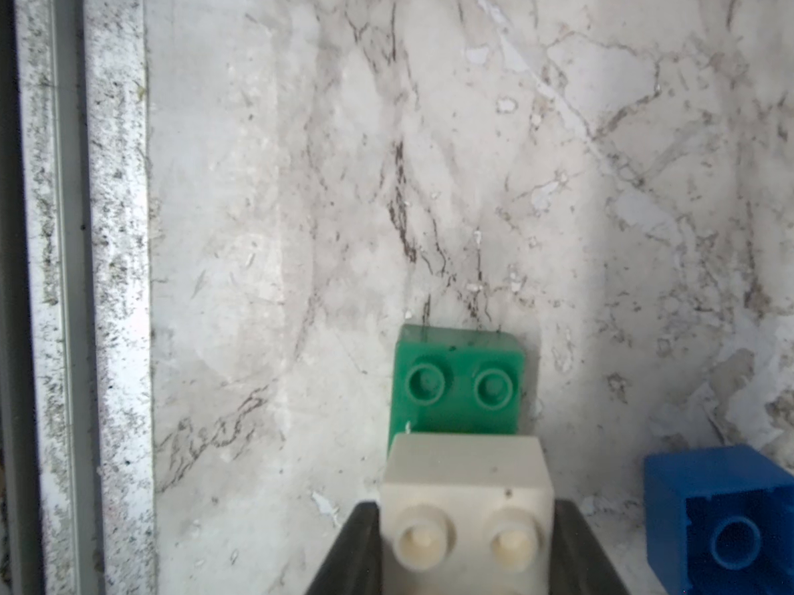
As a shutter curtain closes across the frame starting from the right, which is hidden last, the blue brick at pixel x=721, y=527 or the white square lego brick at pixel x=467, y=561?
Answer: the white square lego brick
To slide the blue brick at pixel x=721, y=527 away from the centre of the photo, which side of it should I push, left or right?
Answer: left
